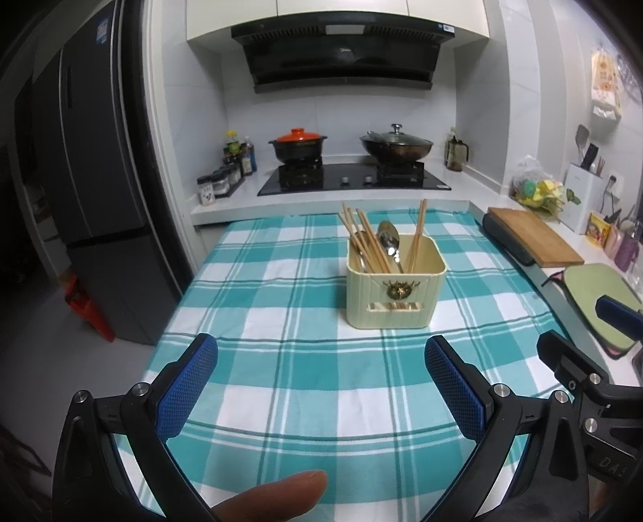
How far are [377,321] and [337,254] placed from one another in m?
0.25

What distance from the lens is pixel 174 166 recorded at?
0.68m

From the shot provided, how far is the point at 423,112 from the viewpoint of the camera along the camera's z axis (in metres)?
1.05

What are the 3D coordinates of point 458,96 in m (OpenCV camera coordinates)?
(0.740, -0.903, 0.938)

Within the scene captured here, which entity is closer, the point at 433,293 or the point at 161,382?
the point at 161,382

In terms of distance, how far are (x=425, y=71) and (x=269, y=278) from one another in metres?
1.15

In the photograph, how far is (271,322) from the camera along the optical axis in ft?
1.47

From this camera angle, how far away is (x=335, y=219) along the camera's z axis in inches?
30.60

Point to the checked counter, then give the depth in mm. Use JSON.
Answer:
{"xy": [281, 361], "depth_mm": 378}

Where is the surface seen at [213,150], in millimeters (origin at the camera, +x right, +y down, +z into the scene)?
(-482, -525, 968)

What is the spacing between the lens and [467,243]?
0.62m

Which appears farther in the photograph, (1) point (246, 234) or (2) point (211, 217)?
(2) point (211, 217)

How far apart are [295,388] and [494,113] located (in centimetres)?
119.1

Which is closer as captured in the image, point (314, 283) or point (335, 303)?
point (335, 303)

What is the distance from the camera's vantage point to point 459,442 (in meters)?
0.23

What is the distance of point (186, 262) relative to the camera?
847 mm

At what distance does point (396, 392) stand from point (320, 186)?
0.76m

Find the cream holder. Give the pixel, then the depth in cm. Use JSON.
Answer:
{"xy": [396, 293], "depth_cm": 36.3}

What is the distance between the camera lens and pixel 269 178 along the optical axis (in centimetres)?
103.7
